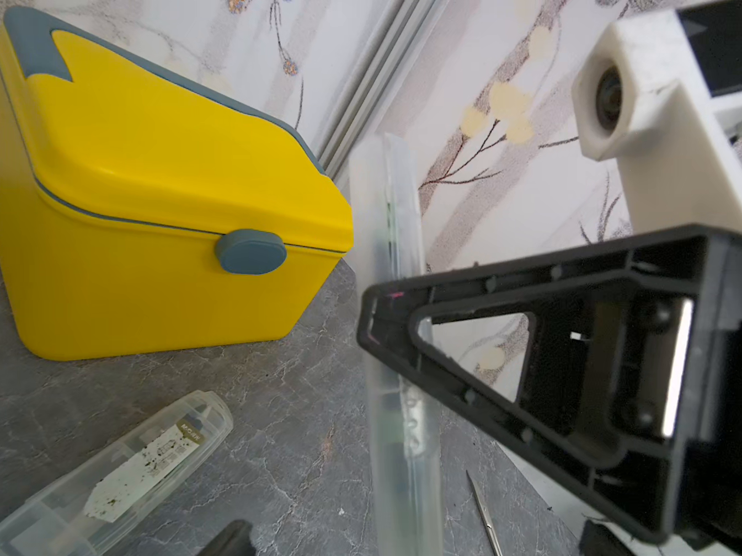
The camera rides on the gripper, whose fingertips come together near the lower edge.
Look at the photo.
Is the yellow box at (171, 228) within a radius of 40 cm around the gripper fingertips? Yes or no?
yes

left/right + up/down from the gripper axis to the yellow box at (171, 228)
14.3 cm to the left, 3.9 cm up

